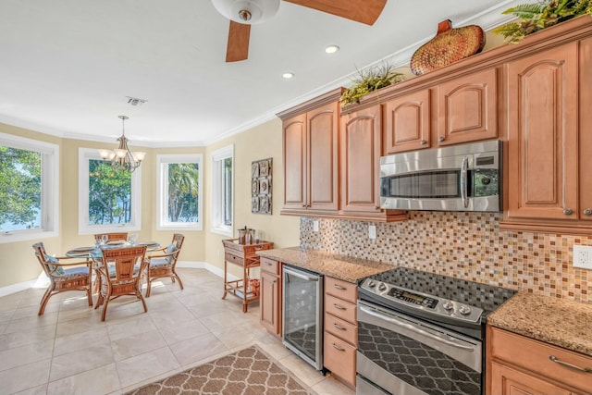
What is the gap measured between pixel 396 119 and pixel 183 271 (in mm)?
5195

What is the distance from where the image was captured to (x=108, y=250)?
11.7ft

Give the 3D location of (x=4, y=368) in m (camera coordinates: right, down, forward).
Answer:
(-2.51, 1.47, 2.59)

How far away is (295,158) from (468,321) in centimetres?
213

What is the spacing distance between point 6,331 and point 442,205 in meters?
4.55

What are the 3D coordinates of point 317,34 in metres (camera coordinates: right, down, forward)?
(0.16, -1.22, 2.26)

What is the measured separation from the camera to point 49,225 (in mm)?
5238

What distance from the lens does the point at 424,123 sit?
6.81 ft

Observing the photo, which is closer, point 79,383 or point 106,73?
point 79,383

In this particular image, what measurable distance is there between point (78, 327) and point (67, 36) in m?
3.02

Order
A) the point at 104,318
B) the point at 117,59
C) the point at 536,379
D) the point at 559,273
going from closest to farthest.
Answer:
1. the point at 536,379
2. the point at 559,273
3. the point at 117,59
4. the point at 104,318

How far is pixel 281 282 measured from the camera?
2.94 m

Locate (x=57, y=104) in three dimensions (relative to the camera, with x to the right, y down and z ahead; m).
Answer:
(-3.04, -1.19, 3.84)

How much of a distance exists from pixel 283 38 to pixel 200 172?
4.40 m

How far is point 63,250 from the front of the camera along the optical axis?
5.46 meters

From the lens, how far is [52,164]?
5211 mm

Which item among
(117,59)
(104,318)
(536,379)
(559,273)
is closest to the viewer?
(536,379)

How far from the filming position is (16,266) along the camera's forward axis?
15.2ft

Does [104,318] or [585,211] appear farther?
[104,318]

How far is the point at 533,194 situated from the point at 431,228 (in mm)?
828

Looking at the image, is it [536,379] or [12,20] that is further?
[12,20]

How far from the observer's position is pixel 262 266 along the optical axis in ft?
10.4

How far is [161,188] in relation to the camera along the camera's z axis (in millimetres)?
6414
